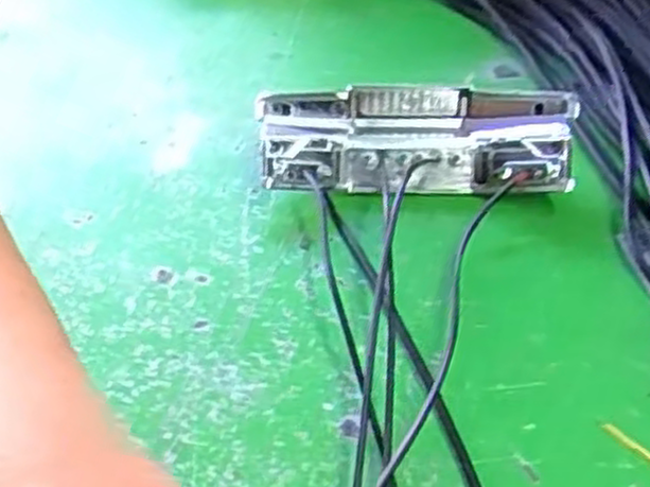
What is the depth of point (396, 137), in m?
0.27
